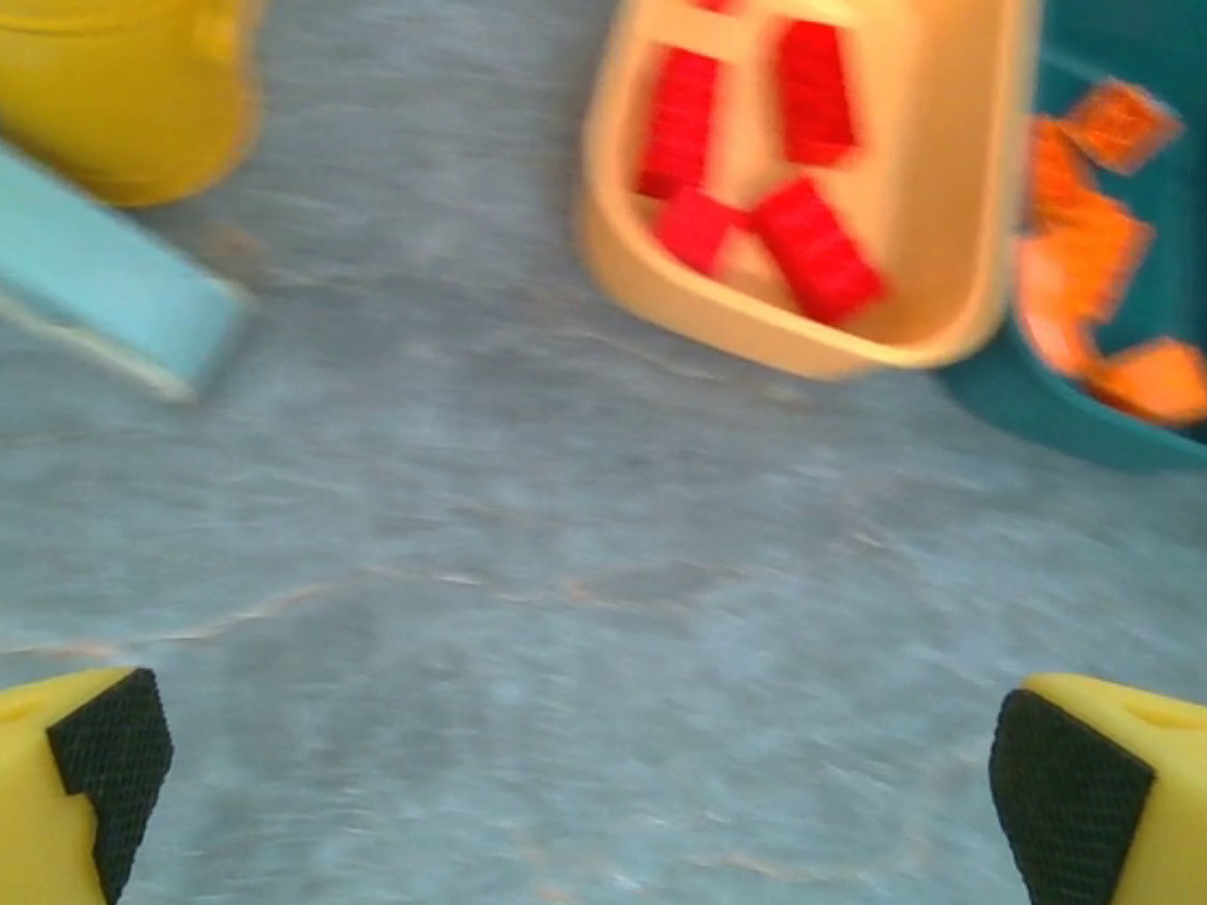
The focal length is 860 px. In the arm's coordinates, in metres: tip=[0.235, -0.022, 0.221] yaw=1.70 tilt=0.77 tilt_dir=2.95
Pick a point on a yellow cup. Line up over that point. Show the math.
Yellow cup: pixel (100, 70)
Going straight down, the gripper lands at: (408, 660)
Gap right in the picture ≈ -0.099 m
Gap up in the picture ≈ 0.163 m
Picture right, in the arm's axes = (cos(yaw), sin(yaw)) = (cos(1.70), sin(1.70)) = (-0.129, 0.992)
Picture up, in the arm's axes = (-sin(yaw), cos(yaw)) = (-0.992, -0.129)
Move = gap right × picture right + gap up × picture up = -0.099 × (-0.129, 0.992) + 0.163 × (-0.992, -0.129) = (-0.149, -0.119) m
Target = tip + move = (0.235, -0.022) + (-0.149, -0.119) = (0.086, -0.141) m
Distance to move = √((-0.149)² + (-0.119)²) = 0.191 m
Lined up already (within 0.02 m)? 0.191 ≥ 0.02, so no
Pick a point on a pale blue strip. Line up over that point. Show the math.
Pale blue strip: pixel (61, 263)
Going straight down, the gripper lands at: (408, 660)
Gap right in the picture ≈ -0.110 m
Gap up in the picture ≈ 0.114 m
Picture right, in the arm's axes = (cos(yaw), sin(yaw)) = (cos(1.70), sin(1.70)) = (-0.129, 0.992)
Picture up, in the arm's axes = (-sin(yaw), cos(yaw)) = (-0.992, -0.129)
Move = gap right × picture right + gap up × picture up = -0.110 × (-0.129, 0.992) + 0.114 × (-0.992, -0.129) = (-0.099, -0.124) m
Target = tip + move = (0.235, -0.022) + (-0.099, -0.124) = (0.136, -0.146) m
Distance to move = √((-0.099)² + (-0.124)²) = 0.159 m
Lined up already (within 0.02 m)? 0.159 ≥ 0.02, so no
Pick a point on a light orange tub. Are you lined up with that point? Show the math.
Light orange tub: pixel (925, 70)
Going straight down, the gripper lands at: (408, 660)
Gap right in the picture ≈ 0.237 m
Gap up in the picture ≈ 0.271 m
Picture right, in the arm's axes = (cos(yaw), sin(yaw)) = (cos(1.70), sin(1.70)) = (-0.129, 0.992)
Picture up, in the arm's axes = (-sin(yaw), cos(yaw)) = (-0.992, -0.129)
Move = gap right × picture right + gap up × picture up = 0.237 × (-0.129, 0.992) + 0.271 × (-0.992, -0.129) = (-0.299, 0.200) m
Target = tip + move = (0.235, -0.022) + (-0.299, 0.200) = (-0.064, 0.178) m
Distance to move = √((-0.299)² + 0.200²) = 0.360 m
Lined up (within 0.02 m)? 0.360 ≥ 0.02, so no
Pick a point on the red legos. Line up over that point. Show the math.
Red legos: pixel (817, 94)
Going straight down, the gripper lands at: (408, 660)
Gap right in the picture ≈ 0.167 m
Gap up in the picture ≈ 0.237 m
Picture right, in the arm's axes = (cos(yaw), sin(yaw)) = (cos(1.70), sin(1.70)) = (-0.129, 0.992)
Picture up, in the arm's axes = (-sin(yaw), cos(yaw)) = (-0.992, -0.129)
Move = gap right × picture right + gap up × picture up = 0.167 × (-0.129, 0.992) + 0.237 × (-0.992, -0.129) = (-0.257, 0.135) m
Target = tip + move = (0.235, -0.022) + (-0.257, 0.135) = (-0.022, 0.113) m
Distance to move = √((-0.257)² + 0.135²) = 0.290 m
Lined up already (within 0.02 m)? 0.290 ≥ 0.02, so no
